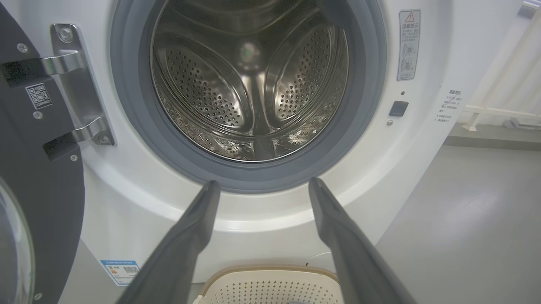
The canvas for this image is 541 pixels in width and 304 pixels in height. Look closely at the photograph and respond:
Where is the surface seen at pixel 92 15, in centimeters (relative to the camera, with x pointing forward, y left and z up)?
(19.5, 17.7, 14.9)

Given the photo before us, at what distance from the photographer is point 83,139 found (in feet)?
0.758

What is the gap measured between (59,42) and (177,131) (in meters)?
0.174

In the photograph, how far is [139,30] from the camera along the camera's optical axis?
20.7cm

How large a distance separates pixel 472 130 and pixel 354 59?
1678mm

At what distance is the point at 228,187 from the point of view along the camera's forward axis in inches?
13.73

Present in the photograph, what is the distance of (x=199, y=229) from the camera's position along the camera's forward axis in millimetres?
78

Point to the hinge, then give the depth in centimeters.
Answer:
(80, 84), 21.8 centimeters

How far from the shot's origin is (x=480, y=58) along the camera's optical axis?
0.247 metres

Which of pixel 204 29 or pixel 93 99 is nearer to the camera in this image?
pixel 93 99

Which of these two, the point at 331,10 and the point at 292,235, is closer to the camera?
the point at 331,10

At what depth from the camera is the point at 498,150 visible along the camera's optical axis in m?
1.348

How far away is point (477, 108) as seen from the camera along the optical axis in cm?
131.1

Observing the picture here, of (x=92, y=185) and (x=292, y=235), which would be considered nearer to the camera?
(x=92, y=185)

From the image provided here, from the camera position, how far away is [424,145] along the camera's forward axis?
32.0 centimetres

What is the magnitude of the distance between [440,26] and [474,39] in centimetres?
4.7

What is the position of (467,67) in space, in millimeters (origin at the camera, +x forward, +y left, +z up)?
(253, -254, 125)

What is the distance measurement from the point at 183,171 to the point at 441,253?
0.820 meters
